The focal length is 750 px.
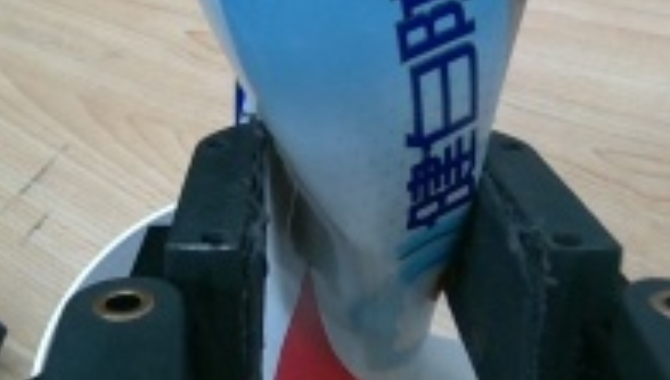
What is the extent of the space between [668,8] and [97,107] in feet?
0.805

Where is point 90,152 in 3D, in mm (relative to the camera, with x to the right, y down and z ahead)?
(-106, -16, 315)

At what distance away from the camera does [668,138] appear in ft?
0.866

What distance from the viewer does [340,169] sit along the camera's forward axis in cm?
7.8

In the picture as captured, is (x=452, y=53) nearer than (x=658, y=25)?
Yes

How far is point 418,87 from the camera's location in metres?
0.074

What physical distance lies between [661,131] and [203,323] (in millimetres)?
233

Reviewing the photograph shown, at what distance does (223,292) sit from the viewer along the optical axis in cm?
7.2

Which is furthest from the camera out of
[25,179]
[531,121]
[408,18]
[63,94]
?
[63,94]

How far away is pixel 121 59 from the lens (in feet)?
1.143

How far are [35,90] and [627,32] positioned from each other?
0.265 meters

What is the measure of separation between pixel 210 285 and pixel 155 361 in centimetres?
1.1

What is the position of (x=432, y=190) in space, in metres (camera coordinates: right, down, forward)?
(0.010, 0.000, 0.082)

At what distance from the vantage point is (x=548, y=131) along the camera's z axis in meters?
0.276

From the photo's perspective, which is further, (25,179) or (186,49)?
(186,49)

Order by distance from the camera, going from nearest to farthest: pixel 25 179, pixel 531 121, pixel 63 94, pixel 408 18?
pixel 408 18 → pixel 531 121 → pixel 25 179 → pixel 63 94

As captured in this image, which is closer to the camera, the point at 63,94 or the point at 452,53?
the point at 452,53

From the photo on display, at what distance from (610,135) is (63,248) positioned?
210 mm

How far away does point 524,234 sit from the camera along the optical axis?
0.256 feet

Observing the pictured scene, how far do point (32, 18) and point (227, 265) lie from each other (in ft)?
1.194

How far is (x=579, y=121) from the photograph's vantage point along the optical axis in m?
0.275

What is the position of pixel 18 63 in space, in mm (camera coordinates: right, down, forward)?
(-161, -64, 365)

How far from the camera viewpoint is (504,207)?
0.083 metres
